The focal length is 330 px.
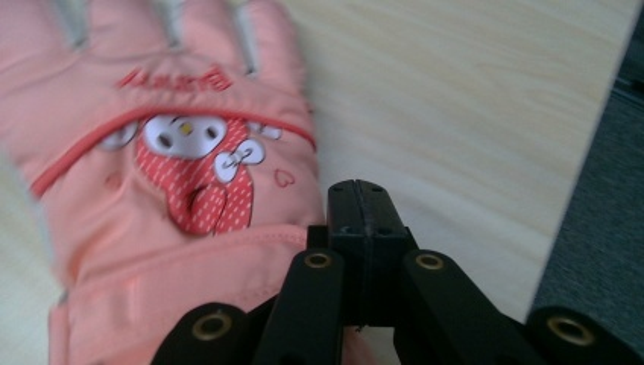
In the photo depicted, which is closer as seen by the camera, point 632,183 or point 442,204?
point 442,204

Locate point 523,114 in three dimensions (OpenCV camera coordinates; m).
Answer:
(0.094, -0.031, 0.153)

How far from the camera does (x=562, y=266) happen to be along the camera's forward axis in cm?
71.8

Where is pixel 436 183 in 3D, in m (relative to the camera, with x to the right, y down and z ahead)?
(0.049, 0.000, 0.142)

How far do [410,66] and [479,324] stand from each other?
0.14 metres

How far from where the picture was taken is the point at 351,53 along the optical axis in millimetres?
163

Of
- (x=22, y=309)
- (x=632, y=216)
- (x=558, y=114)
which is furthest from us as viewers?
(x=632, y=216)

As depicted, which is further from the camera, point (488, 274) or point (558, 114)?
point (558, 114)

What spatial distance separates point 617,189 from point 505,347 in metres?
0.99

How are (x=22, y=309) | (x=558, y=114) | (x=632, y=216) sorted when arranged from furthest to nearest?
(x=632, y=216) > (x=558, y=114) > (x=22, y=309)

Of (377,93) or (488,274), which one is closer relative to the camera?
(488,274)

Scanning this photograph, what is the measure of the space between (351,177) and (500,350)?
0.10 metres

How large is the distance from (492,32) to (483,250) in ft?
0.36

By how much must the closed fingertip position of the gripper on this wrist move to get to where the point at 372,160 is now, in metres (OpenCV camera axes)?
(0.014, -0.016, 0.032)

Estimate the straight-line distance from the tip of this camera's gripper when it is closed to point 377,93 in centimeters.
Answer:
6.7

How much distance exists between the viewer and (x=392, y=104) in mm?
154

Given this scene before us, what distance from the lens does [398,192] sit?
140 mm

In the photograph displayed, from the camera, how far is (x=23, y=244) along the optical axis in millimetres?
122

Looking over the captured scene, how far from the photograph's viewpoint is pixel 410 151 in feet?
0.48

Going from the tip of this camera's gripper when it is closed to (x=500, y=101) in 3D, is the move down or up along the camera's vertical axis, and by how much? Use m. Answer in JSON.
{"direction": "up", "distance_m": 0.045}

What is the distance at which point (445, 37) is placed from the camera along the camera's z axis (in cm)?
16.6

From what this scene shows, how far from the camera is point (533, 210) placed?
0.14m

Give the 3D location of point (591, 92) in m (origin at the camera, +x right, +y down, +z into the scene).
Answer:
(0.128, -0.043, 0.155)

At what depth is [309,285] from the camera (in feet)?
0.21

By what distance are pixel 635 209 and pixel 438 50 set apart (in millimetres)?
907

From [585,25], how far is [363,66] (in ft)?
0.38

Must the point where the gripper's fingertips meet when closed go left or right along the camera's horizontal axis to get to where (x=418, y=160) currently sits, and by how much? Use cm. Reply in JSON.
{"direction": "right", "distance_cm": 3.4}
